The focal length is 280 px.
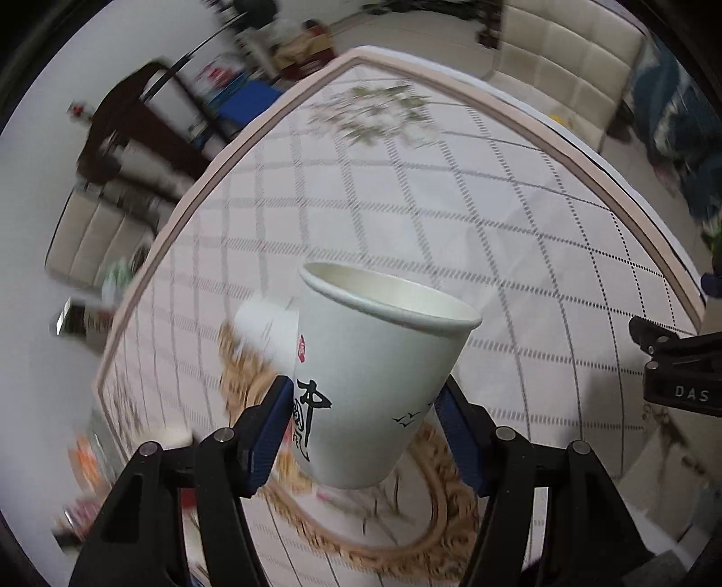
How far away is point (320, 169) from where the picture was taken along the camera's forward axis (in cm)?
32.1

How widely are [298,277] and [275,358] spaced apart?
4.34 inches

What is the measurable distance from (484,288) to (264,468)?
24.1 centimetres

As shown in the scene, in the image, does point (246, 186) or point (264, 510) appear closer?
point (264, 510)

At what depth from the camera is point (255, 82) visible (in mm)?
1189

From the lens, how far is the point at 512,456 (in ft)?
0.197

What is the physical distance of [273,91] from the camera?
1.143m

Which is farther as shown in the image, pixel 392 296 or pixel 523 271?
pixel 523 271

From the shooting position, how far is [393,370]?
8.1 centimetres

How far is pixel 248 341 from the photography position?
0.239 metres

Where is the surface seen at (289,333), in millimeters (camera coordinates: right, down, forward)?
(-59, 21, 216)

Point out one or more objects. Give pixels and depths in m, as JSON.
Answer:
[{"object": "white paper cup", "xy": [379, 375], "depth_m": 0.082}, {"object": "table", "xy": [519, 217], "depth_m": 0.251}]

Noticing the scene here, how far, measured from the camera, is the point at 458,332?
8.4 cm

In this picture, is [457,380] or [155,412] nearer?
[457,380]

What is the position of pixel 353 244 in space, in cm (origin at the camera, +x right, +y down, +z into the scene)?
(-1.1, -6.7, 29.1)

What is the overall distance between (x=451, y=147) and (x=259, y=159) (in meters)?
0.274

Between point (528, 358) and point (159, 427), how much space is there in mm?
516

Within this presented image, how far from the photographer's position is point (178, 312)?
345 mm
